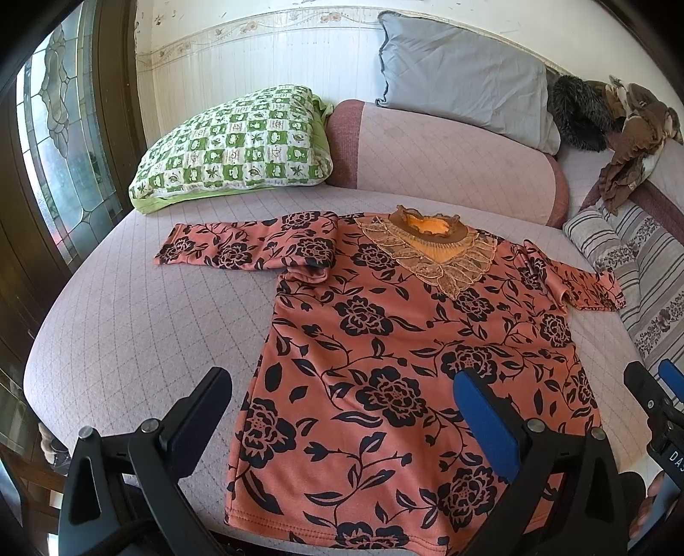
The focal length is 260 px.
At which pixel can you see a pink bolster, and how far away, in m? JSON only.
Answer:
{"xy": [445, 158], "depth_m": 0.546}

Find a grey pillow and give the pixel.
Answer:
[466,77]

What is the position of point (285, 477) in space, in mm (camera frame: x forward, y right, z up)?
(185, -51, -160)

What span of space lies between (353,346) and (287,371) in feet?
0.243

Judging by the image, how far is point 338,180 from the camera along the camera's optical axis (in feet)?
2.015

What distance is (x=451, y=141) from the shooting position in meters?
0.526

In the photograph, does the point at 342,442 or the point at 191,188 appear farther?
the point at 191,188

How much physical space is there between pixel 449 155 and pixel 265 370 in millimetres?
610

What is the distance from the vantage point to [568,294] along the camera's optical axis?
0.313m

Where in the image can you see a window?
[56,137]

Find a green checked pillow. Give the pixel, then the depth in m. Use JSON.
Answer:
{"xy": [240, 146], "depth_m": 0.443}

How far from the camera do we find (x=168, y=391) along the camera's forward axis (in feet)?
0.742

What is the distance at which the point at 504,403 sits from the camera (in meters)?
0.079

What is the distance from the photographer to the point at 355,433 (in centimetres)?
21.3

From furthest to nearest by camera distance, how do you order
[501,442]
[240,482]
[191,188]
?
[191,188] > [240,482] > [501,442]

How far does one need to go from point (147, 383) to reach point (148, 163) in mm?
471

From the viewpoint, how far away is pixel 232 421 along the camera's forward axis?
219mm

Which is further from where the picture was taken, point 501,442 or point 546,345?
point 546,345

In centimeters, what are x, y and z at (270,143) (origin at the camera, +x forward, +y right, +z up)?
(45.6, -15.0, 30.7)

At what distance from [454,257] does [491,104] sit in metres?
0.517

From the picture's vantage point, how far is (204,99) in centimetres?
70.3
